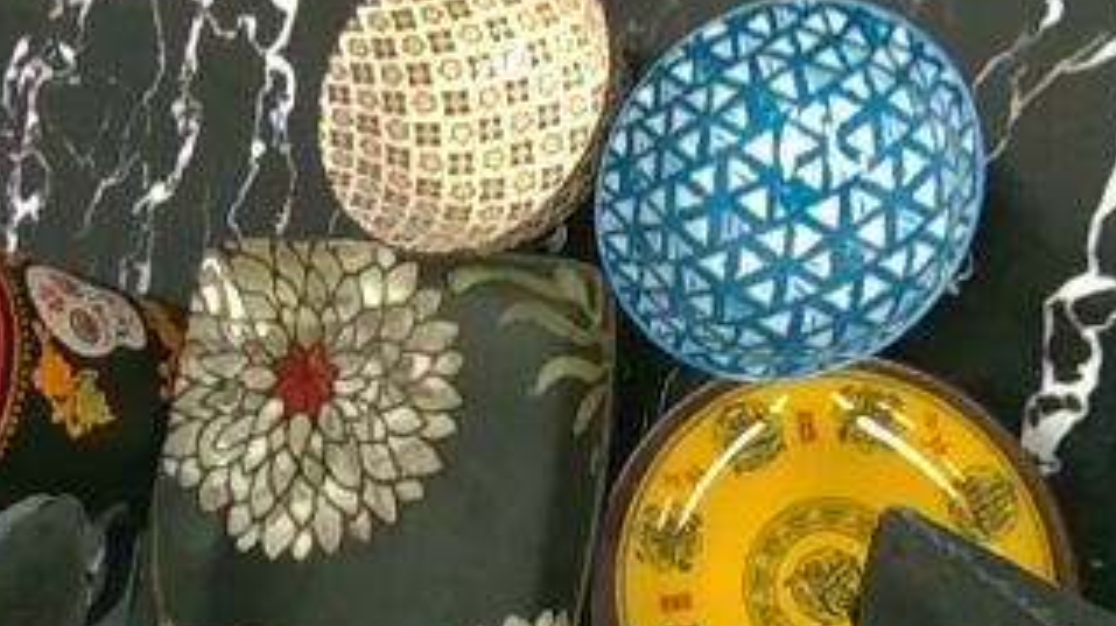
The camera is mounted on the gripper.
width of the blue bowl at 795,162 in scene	4.6 inches.
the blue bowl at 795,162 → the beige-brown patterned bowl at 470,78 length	4.5 inches.
